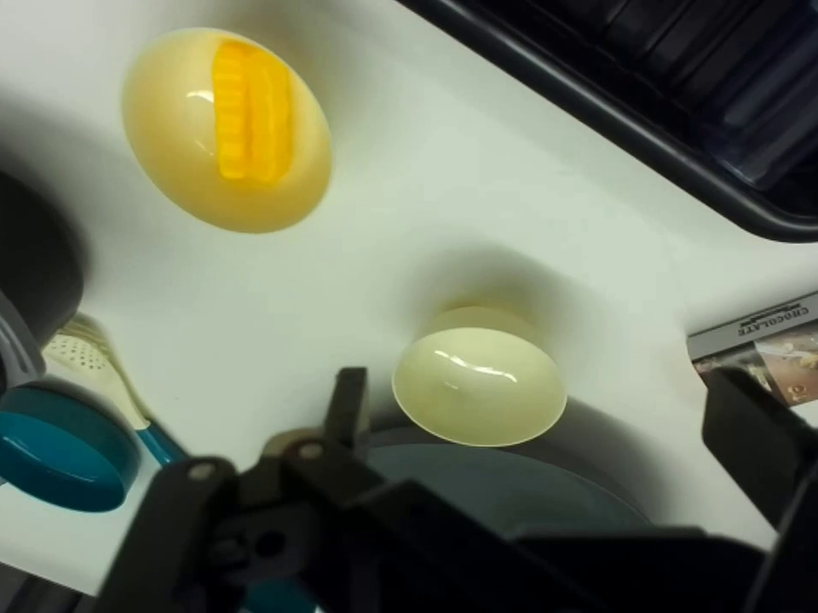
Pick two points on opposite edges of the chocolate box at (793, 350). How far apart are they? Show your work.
Real size ≈ 4.3 cm
Opposite edges: (778, 304), (810, 401)
Size in the image = sqrt((810 - 778)^2 + (401 - 304)^2) = 102 px
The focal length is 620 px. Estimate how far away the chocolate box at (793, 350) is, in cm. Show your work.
Depth = focal length * real size / size in the image = 620 * 4.3 / 102 = 26.1 cm
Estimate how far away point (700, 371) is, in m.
0.284
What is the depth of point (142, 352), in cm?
38.2
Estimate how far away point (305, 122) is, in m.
0.245
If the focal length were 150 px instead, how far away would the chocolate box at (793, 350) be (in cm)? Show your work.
Depth = focal length * real size / size in the image = 150 * 4.3 / 102 = 6.3 cm
